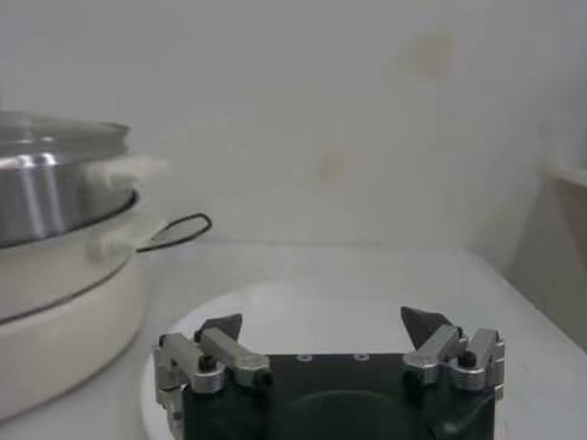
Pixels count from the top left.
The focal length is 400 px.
more distant: the spot at (335, 233) or the spot at (427, 379):
spot at (335, 233)
camera range to the spot at (200, 182) (metres):
0.695
distance from the spot at (427, 379) to the spot at (335, 233) (metres):
0.573
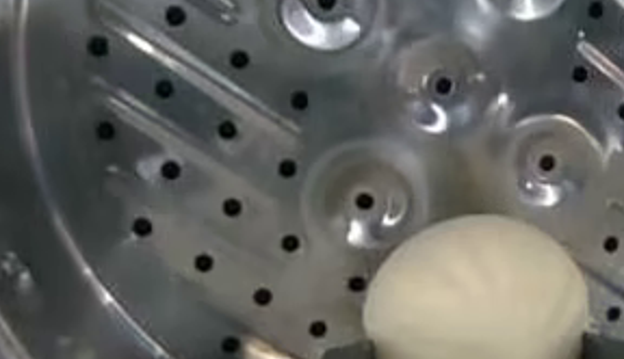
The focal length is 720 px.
camera range to the spot at (471, 208) (metres):
0.264
distance from the spot at (131, 264) to the spot at (512, 280) (metres):
0.133
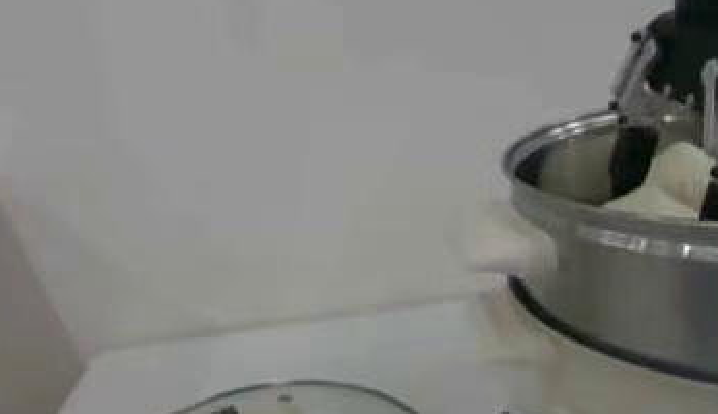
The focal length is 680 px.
camera range to the spot at (197, 179) (metres):
0.692
distance from the spot at (172, 44) to the spot at (570, 344) (metres):
0.473
